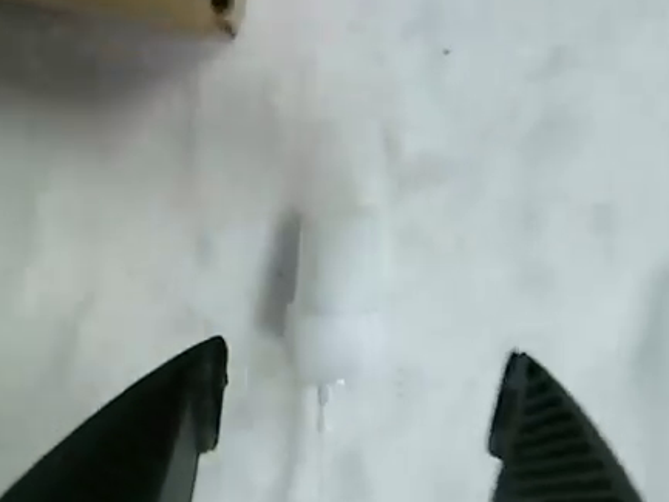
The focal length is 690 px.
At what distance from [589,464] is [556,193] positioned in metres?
0.084

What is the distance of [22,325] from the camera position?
0.172 m

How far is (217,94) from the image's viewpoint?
0.532ft

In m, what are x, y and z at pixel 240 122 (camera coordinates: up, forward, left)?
(0.030, 0.164, 0.022)

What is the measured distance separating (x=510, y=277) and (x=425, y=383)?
0.113 ft

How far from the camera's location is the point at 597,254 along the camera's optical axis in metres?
0.174

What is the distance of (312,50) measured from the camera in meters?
0.162

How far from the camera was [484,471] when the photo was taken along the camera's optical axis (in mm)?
187

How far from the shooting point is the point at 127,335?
0.174 meters

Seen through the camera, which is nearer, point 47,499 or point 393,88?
point 47,499

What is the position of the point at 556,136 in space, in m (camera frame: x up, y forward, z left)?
(0.026, 0.168, -0.052)

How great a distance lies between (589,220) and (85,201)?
0.398ft

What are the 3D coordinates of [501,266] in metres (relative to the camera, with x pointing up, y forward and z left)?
(-0.004, 0.174, -0.041)

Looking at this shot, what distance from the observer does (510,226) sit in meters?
0.172

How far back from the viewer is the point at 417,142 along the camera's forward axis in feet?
0.548

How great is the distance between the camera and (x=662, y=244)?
17.5 centimetres

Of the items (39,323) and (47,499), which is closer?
(47,499)

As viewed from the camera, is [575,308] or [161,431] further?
[575,308]

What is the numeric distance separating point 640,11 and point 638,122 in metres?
0.024

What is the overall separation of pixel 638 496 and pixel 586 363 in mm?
89

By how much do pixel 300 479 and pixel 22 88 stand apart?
0.120 meters
